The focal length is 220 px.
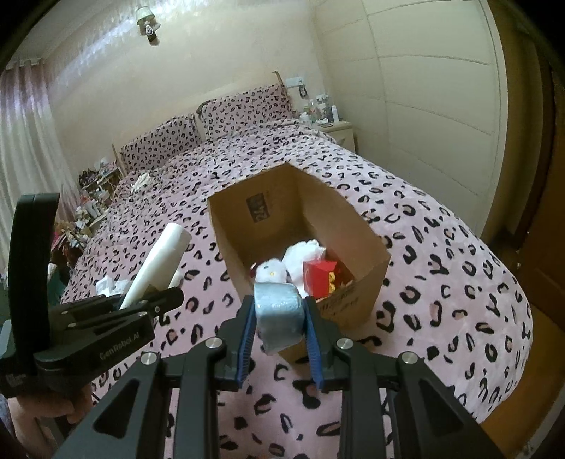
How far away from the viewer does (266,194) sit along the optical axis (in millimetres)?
350

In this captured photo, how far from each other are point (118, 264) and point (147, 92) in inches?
64.31

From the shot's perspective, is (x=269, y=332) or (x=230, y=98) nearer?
(x=269, y=332)

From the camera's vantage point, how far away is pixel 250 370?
281 mm

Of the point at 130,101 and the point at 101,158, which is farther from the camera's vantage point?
the point at 101,158

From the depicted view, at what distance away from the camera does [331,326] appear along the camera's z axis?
8.4 cm

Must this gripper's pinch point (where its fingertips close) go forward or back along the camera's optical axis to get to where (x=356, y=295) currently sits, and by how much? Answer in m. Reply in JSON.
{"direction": "forward", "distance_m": 0.076}

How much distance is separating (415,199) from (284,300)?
1.577 feet

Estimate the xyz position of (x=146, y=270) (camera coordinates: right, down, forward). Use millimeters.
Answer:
(-110, 23, 156)

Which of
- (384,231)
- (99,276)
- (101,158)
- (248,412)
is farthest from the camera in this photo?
(101,158)

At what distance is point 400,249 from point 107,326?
0.425 meters

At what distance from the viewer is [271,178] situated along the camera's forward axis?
1.105 ft

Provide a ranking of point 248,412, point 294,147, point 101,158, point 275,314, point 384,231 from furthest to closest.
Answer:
point 101,158
point 294,147
point 384,231
point 248,412
point 275,314

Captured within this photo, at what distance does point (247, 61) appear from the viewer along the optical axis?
1.331 m

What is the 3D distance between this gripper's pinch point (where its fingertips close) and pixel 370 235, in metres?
0.133

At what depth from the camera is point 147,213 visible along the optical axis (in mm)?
837

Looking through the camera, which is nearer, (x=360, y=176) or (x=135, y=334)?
(x=135, y=334)

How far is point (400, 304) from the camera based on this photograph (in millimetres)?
292

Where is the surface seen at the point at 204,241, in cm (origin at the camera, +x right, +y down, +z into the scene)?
(-18.6, -0.4, 52.8)

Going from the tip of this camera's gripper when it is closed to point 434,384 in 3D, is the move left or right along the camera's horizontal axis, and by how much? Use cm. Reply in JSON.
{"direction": "right", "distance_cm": 5.0}

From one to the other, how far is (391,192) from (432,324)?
1.112ft

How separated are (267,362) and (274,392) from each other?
49mm

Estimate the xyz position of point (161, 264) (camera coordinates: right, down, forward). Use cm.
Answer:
(-9.9, 1.8, 16.3)

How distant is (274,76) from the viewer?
4.765 ft

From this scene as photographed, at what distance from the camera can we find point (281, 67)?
1418mm

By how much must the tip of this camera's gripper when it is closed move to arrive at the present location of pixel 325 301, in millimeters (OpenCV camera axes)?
(40, 16, 55)

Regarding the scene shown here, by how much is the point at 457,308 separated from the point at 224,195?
0.421 metres
